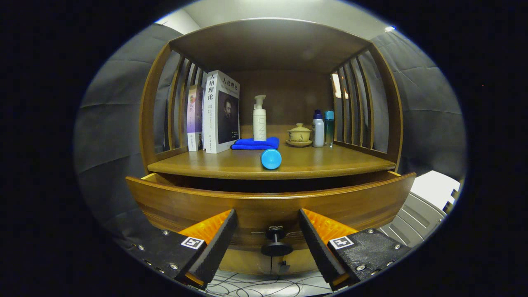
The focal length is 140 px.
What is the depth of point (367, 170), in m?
0.206
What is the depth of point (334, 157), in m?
0.293
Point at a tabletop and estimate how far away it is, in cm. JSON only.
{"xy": [330, 163], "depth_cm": 25.0}
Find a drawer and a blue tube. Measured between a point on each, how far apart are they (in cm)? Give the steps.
Drawer: pixel (197, 201), depth ≈ 14.0 cm
Blue tube: pixel (270, 159), depth ≈ 21.5 cm
Difference in the image plane ≈ 10.7 cm
Depth difference = 21.5 - 14.0 = 7.5 cm
Distance = sqrt(difference in the image plane^2 + depth difference^2) = sqrt(10.7^2 + 7.5^2) = 13.1 cm
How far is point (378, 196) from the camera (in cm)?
14.1
